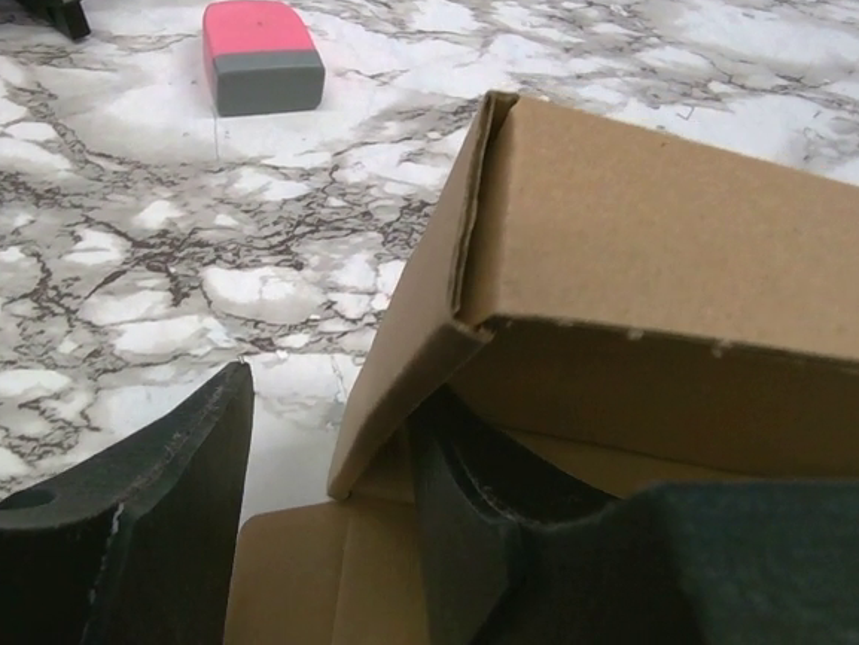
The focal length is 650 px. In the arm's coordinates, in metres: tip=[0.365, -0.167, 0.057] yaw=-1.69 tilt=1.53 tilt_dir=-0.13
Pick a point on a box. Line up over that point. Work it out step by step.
Box: at (700, 313)
Where the gripper would land: (310, 454)
Gap right in the image ≈ 0.034 m
Gap up in the image ≈ -0.032 m, ignoring height (the point only appears above the landing spot because of the viewpoint)
Image right, in the arm's axes = (cos(yaw), sin(yaw)) = (cos(-1.69), sin(-1.69)) = (-0.119, -0.993)
Image up, in the arm's axes = (-sin(yaw), cos(yaw)) = (0.993, -0.119)
Move = gap right · image right + gap up · image up = 0.034 · (-0.119, -0.993) + (-0.032) · (0.993, -0.119) = (-0.036, -0.030) m
Target = tip + move = (0.365, -0.167) + (-0.036, -0.030) = (0.329, -0.197) m
Length of the move = √((-0.036)² + (-0.030)²) = 0.047 m
Lined up already (within 0.02 m)? 0.047 ≥ 0.02, so no
